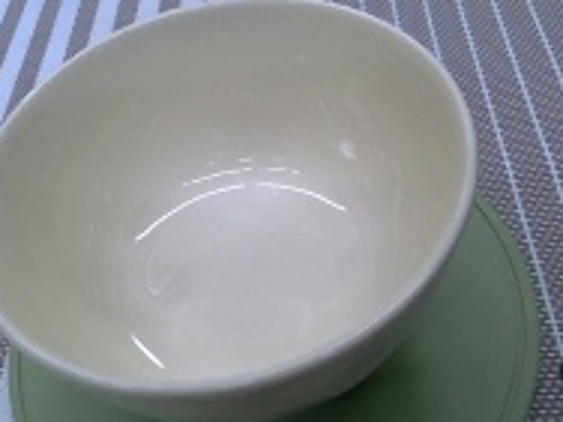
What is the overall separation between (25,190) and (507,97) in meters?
0.171

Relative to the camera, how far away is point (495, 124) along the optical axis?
23.9 cm

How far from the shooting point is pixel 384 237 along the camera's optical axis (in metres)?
0.187

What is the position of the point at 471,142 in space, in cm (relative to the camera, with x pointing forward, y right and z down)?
(14.3, 3.9, -1.4)

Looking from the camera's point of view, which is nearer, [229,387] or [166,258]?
[229,387]

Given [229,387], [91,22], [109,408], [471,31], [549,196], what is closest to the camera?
[229,387]

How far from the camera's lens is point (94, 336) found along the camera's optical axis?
17.3cm

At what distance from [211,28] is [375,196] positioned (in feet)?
0.226

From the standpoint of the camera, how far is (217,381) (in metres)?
0.117

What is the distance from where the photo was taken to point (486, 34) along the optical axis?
268 mm

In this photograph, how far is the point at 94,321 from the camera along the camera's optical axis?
0.178 m

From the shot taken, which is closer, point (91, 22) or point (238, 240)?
point (238, 240)

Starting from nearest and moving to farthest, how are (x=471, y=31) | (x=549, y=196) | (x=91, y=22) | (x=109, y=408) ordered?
(x=109, y=408) < (x=549, y=196) < (x=471, y=31) < (x=91, y=22)

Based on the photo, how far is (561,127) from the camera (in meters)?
0.235

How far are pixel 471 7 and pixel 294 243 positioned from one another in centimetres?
14.2

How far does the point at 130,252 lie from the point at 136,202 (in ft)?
0.054

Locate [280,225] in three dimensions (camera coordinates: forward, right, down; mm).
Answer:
(204, -1, 5)

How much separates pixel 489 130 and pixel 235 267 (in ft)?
0.344

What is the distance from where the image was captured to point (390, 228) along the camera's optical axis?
18.5cm

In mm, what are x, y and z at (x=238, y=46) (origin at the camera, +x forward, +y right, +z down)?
(195, -13, -49)

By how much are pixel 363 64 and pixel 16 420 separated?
0.145 metres

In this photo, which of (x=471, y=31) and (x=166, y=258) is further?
(x=471, y=31)

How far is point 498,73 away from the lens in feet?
0.835
